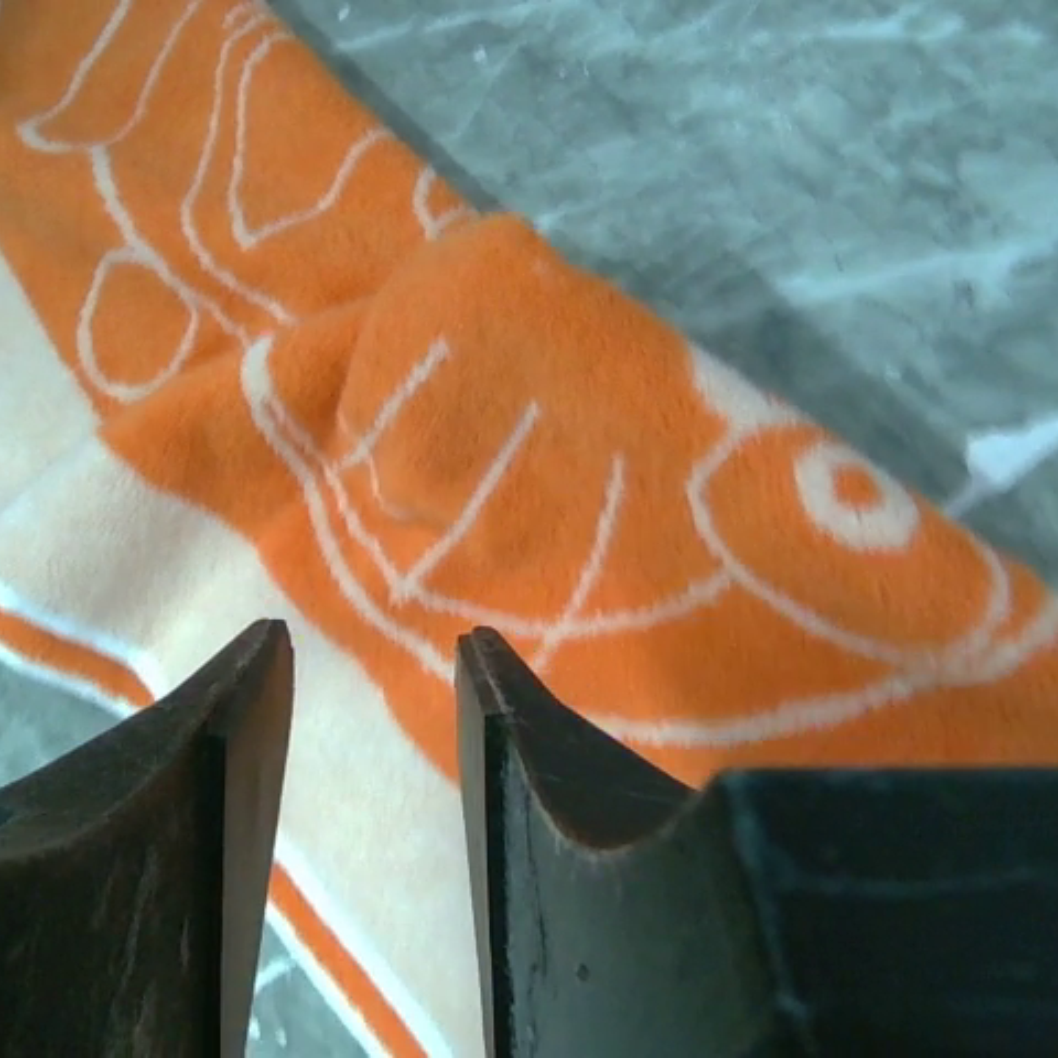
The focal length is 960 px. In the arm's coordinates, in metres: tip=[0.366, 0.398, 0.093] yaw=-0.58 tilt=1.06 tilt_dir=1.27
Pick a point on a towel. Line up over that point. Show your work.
Towel: pixel (292, 402)
Where the gripper would land: (545, 645)
Offset right in the picture ~ -0.052 m
Offset up in the picture ~ 0.057 m
Picture right, in the arm's axes = (cos(yaw), sin(yaw)) = (cos(-0.58), sin(-0.58)) = (0.836, -0.548)
Picture up, in the arm's axes = (-sin(yaw), cos(yaw)) = (0.548, 0.836)
Move = offset right * picture right + offset up * picture up = -0.052 * (0.836, -0.548) + 0.057 * (0.548, 0.836) = (-0.012, 0.076) m
New position = tip + move = (0.366, 0.398) + (-0.012, 0.076) = (0.354, 0.474) m
Distance to move = sqrt((-0.012)**2 + 0.076**2) = 0.077 m
Lined up before moving (within 0.02 m)? 0.077 >= 0.02, so no
